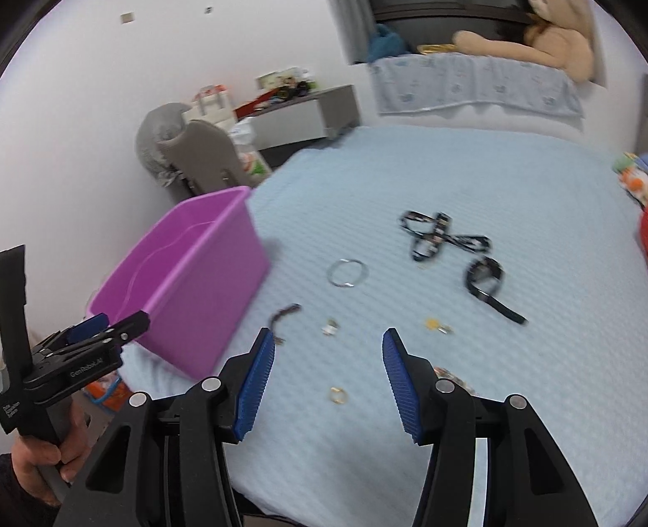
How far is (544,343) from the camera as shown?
260 mm

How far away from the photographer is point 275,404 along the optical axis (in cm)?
32.1

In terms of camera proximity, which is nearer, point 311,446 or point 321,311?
point 311,446

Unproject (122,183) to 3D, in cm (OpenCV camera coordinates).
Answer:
(-112.6, -46.7, 105.9)

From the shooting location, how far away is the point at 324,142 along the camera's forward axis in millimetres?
1181

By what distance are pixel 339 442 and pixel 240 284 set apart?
0.319 m

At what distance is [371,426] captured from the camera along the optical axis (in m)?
0.268

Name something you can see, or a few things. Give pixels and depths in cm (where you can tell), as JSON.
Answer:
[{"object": "patterned black ribbon", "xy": [436, 236], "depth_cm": 46.4}, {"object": "brown cord bracelet", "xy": [283, 320]}, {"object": "purple plastic tub", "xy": [189, 301], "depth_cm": 33.4}, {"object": "silver bangle", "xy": [348, 272]}, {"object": "gold ring", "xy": [338, 395]}, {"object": "black strap", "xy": [490, 286], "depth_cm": 36.7}]

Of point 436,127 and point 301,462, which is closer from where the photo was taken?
point 301,462

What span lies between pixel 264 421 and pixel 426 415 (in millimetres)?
319

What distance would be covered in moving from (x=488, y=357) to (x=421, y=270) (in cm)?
19.8

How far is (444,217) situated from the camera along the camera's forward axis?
0.471m

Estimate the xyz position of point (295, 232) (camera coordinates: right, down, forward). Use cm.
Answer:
(-7.0, -7.6, 63.2)

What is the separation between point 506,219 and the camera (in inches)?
18.54

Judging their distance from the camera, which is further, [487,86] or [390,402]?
[487,86]

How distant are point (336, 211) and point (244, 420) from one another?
2.033 ft

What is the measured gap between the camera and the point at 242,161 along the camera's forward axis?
0.992 metres

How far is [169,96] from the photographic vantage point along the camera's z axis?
1.162m
